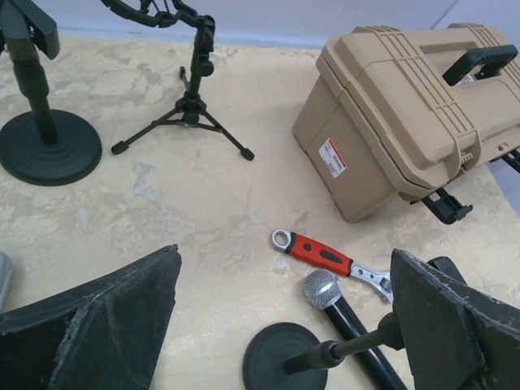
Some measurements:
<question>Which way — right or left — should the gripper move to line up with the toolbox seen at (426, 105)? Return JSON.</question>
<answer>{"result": "right"}</answer>
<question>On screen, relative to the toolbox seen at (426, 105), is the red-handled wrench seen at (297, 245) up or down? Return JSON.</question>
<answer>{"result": "down"}</answer>
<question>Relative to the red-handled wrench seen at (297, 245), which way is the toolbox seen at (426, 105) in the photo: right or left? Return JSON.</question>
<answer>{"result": "right"}</answer>
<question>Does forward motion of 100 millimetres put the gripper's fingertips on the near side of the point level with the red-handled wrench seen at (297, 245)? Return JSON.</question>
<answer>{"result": true}</answer>
